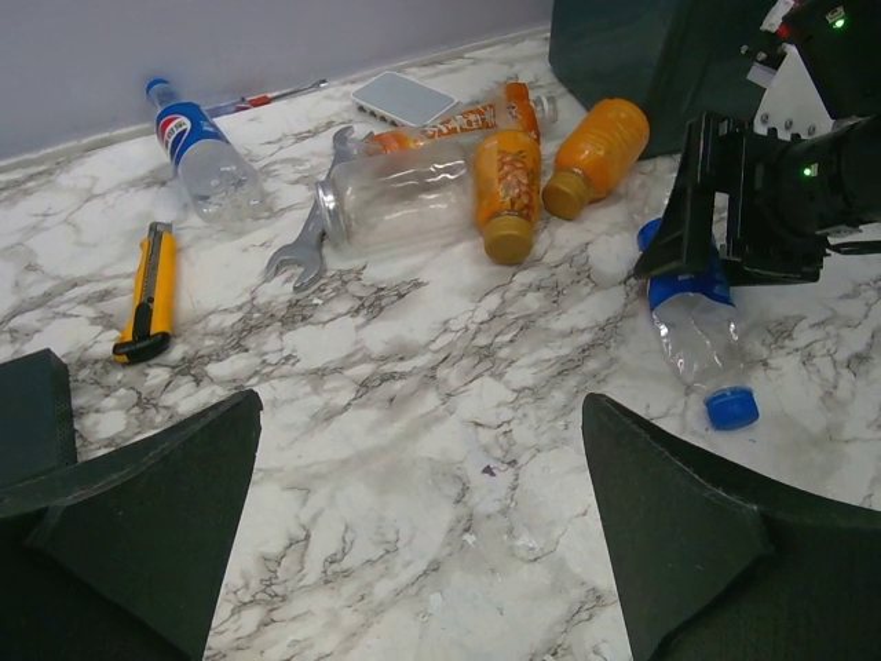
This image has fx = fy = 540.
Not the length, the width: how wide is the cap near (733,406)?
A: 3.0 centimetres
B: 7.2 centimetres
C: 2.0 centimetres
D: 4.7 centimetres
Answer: A
